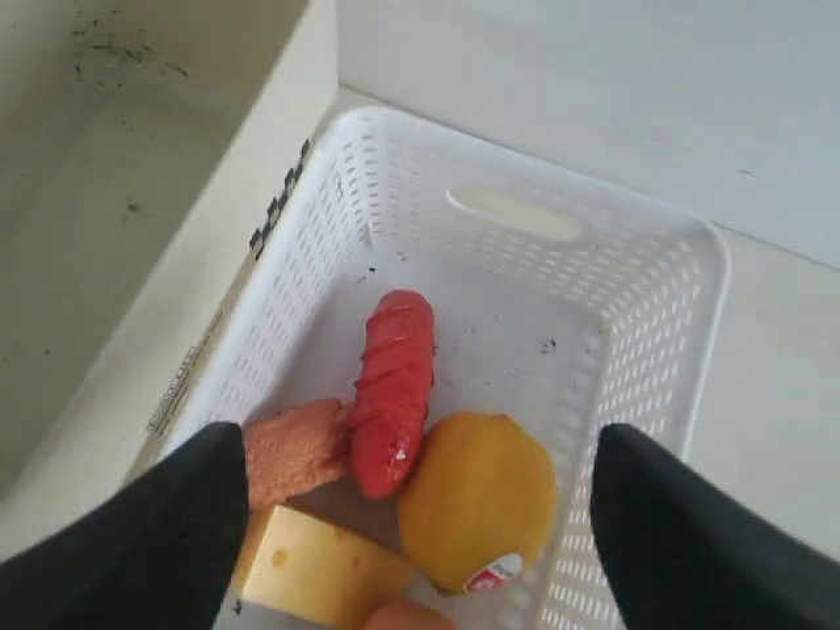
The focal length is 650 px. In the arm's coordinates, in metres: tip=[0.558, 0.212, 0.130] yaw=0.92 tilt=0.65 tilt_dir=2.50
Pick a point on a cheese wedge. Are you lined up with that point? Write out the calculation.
Cheese wedge: at (305, 567)
Going straight down, the gripper lands at: (409, 472)
Gap right in the image ≈ -0.036 m
Gap up in the image ≈ -0.031 m
Image right, in the arm's axes = (cos(yaw), sin(yaw)) = (cos(0.92), sin(0.92)) = (0.606, 0.796)
Image up, in the arm's axes = (-sin(yaw), cos(yaw)) = (-0.796, 0.606)
Move = gap right × image right + gap up × image up = -0.036 × (0.606, 0.796) + (-0.031) × (-0.796, 0.606) = (0.003, -0.047) m
Goal = tip + move = (0.558, 0.212) + (0.003, -0.047) = (0.561, 0.165) m
Length of the move = √(0.003² + (-0.047)²) = 0.047 m
Lined up (within 0.02 m)? 0.047 ≥ 0.02, so no
